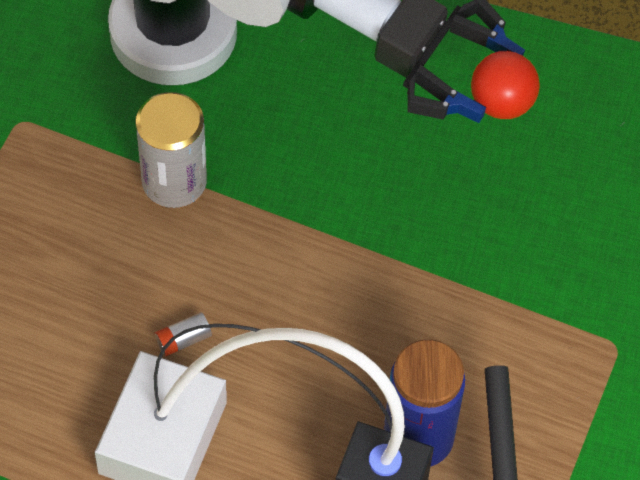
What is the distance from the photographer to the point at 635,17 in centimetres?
308.5

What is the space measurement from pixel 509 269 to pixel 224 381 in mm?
325

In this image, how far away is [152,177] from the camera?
2138 millimetres

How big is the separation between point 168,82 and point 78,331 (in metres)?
0.297

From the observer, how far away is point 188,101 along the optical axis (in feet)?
6.897

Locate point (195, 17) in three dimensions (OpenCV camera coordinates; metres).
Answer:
(-0.128, -0.228, 2.209)

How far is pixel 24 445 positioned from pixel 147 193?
293 millimetres

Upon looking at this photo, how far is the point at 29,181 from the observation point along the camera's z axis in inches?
86.45

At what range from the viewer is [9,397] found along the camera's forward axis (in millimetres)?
2080

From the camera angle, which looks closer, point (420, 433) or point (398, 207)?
point (420, 433)

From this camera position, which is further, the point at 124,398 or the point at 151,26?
the point at 151,26

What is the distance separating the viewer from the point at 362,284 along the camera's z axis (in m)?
2.148

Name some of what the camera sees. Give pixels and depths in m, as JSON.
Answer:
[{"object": "can", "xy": [172, 149], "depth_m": 2.080}]

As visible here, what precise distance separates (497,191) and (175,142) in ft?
1.138

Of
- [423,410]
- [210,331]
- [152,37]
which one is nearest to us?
[423,410]

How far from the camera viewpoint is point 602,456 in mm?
2065

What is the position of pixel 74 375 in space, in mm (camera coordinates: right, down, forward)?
(-238, 132, 2093)

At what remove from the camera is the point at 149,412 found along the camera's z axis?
79.31 inches
